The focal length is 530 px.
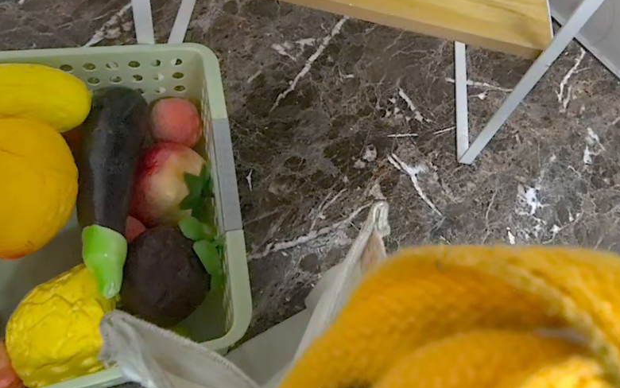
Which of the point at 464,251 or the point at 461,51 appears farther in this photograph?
the point at 461,51

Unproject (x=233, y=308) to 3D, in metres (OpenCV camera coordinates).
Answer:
(-0.043, 0.062, 0.345)

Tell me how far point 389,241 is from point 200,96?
0.632ft

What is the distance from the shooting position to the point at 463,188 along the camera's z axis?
48.6 centimetres

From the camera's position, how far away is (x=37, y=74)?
376 mm

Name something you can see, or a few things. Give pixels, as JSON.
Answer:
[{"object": "yellow handles", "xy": [582, 358]}]

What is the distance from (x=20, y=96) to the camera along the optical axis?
0.369 meters

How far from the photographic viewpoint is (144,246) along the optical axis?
36.0cm

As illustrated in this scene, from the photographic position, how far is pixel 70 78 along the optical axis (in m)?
0.385

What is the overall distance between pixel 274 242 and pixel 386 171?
11.7cm

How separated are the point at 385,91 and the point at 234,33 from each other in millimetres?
158

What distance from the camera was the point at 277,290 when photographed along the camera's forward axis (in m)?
0.433

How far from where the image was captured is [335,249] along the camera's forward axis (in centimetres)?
45.2

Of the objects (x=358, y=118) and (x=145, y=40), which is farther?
(x=358, y=118)

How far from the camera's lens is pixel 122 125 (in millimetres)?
398

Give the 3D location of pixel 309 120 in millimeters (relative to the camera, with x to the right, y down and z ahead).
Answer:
(2, -65, 496)

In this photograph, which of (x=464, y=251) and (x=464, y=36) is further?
(x=464, y=36)

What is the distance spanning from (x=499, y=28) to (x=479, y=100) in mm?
183
